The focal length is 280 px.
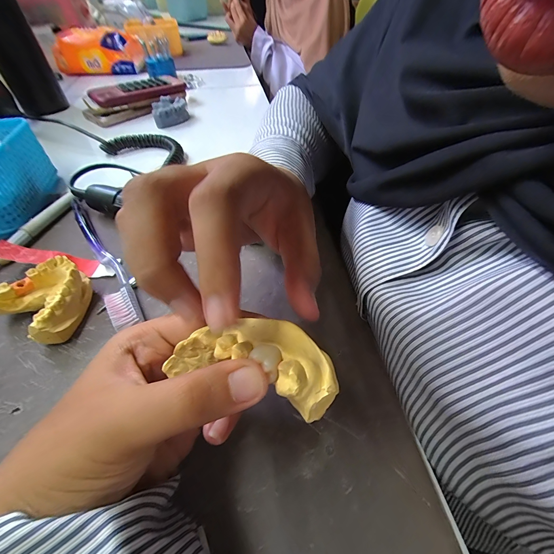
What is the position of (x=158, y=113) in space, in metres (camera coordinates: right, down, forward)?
(-0.182, -0.250, 0.429)

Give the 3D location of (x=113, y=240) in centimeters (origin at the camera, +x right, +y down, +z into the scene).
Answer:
(-15.4, -3.5, 26.4)

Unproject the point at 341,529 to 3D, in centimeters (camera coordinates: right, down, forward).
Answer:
(3.0, 11.7, 12.9)

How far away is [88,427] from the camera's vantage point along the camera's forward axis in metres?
0.092

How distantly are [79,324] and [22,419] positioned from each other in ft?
0.206

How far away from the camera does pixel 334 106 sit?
263 mm

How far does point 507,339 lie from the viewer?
128mm

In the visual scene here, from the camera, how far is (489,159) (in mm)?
111

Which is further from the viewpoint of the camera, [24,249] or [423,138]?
[24,249]

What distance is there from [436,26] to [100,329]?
27.9 centimetres

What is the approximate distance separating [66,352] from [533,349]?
262mm

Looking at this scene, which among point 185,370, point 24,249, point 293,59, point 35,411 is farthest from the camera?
point 293,59

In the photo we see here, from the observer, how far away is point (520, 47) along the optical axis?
0.063m

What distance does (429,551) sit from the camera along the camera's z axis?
0.125m

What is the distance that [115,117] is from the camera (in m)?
0.441

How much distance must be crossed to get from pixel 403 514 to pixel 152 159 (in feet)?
1.502

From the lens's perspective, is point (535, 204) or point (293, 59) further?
point (293, 59)

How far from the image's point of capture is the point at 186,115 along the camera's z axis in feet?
1.489

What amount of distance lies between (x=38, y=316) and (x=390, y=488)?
22.7cm

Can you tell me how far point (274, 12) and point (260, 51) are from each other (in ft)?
0.517

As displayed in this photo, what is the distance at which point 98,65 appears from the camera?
1.976ft

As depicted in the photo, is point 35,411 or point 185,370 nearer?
point 185,370

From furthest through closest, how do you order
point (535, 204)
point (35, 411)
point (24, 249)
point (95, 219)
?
1. point (95, 219)
2. point (24, 249)
3. point (35, 411)
4. point (535, 204)
